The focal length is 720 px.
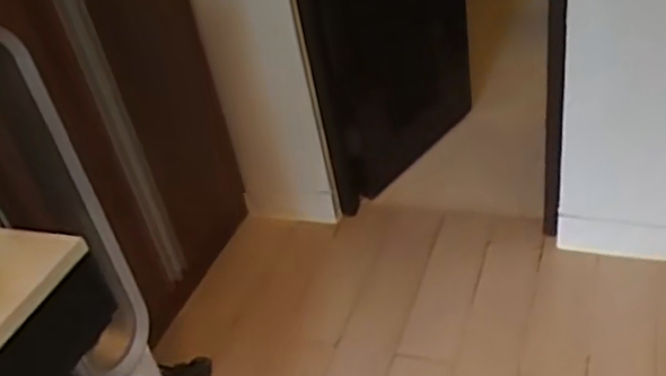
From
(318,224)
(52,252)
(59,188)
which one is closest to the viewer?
(52,252)

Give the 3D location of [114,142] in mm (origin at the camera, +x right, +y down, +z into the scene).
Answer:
(-498, -103, 1703)

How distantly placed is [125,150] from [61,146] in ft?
1.481

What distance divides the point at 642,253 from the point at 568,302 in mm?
262

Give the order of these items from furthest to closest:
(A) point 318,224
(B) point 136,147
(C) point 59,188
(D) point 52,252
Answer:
(A) point 318,224 → (B) point 136,147 → (C) point 59,188 → (D) point 52,252

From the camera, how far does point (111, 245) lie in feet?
4.641

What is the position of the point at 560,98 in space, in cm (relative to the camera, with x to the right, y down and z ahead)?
(69.2, -27.2, 213.1)

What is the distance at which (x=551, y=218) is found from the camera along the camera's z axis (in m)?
2.062

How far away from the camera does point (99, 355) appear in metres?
1.437

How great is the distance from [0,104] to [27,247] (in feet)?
1.007

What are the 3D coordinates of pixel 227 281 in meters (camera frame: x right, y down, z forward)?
(-0.267, 0.240, 1.858)

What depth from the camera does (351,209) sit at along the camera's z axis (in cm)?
230.0

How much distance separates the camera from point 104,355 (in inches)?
57.09

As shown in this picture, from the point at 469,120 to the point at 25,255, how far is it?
1960mm

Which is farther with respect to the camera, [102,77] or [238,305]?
[238,305]

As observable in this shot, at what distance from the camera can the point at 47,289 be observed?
101.9 centimetres

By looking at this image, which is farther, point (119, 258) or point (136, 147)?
point (136, 147)

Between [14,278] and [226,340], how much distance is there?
796mm

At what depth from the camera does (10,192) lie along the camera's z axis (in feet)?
4.436

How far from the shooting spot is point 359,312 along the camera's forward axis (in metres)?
1.943

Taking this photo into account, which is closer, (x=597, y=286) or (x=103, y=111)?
(x=103, y=111)

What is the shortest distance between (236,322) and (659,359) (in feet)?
3.313

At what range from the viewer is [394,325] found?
6.476 ft
